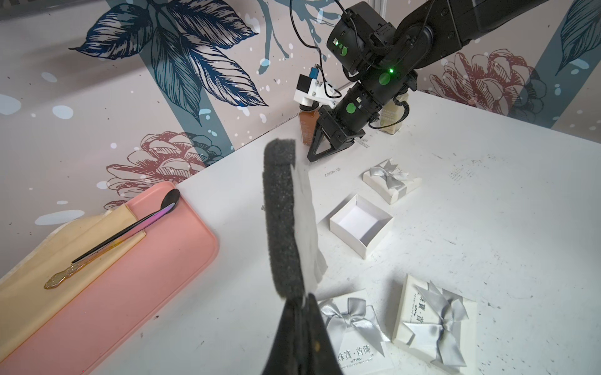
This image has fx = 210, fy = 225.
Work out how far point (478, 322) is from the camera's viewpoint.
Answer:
Estimated at 25.4 centimetres.
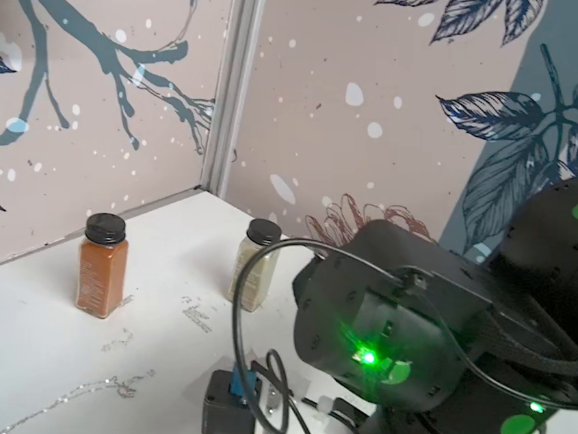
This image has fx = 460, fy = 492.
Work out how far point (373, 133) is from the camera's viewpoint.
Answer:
Estimated at 76.7 centimetres.
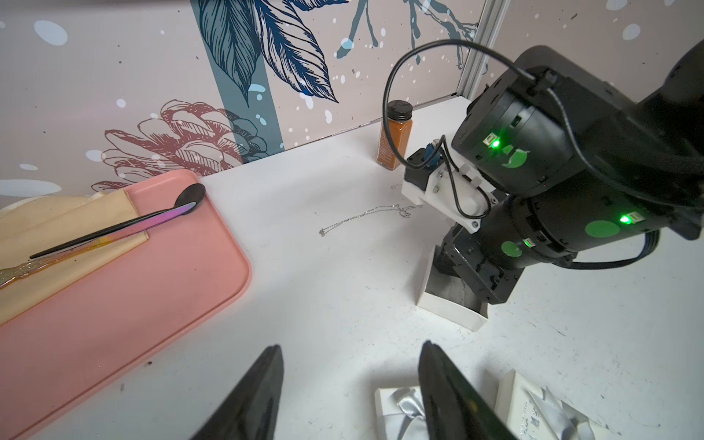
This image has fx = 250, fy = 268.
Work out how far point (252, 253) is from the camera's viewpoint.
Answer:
Estimated at 33.8 centimetres.
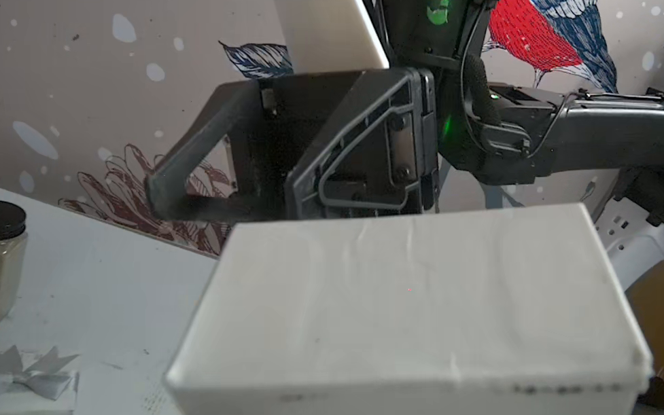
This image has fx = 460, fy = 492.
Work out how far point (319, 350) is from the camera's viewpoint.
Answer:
Estimated at 7.3 centimetres.
